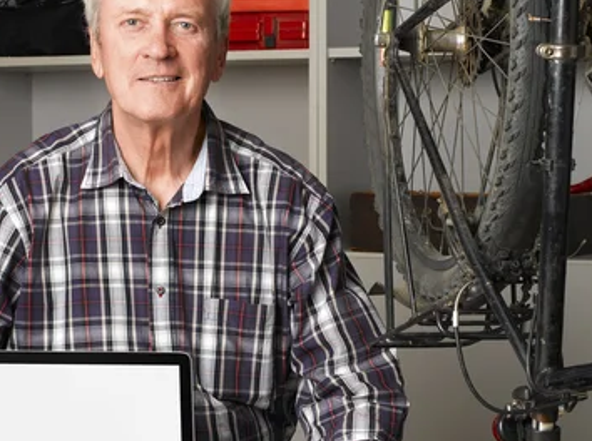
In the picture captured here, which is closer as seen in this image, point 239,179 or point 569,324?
point 239,179

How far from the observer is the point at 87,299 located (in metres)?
1.81

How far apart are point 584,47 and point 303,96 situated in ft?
7.53

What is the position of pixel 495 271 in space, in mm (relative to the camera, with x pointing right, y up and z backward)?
(206, -53, -1431)

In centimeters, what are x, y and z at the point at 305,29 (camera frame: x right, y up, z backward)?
(2, 43, -309)

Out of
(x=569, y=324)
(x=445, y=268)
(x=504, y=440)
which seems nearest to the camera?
(x=504, y=440)

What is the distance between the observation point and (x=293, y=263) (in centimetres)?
184

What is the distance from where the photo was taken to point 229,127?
1.96m

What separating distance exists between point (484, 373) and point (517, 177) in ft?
5.21

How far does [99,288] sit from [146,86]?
0.89 feet

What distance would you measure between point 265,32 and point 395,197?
1445mm

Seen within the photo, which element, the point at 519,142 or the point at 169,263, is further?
the point at 169,263

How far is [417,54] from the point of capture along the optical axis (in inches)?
61.8

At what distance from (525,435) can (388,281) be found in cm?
35

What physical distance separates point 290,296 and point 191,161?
0.23m

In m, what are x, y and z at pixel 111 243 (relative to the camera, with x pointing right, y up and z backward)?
(-0.24, -0.03, -1.82)

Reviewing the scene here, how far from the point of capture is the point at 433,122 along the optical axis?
188cm

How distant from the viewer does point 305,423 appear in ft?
5.87

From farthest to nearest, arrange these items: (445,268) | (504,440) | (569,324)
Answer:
(569,324)
(445,268)
(504,440)

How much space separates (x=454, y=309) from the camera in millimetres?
1445

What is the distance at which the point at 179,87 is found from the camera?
1.83 m

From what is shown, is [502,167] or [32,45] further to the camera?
[32,45]

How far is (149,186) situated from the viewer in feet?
6.10
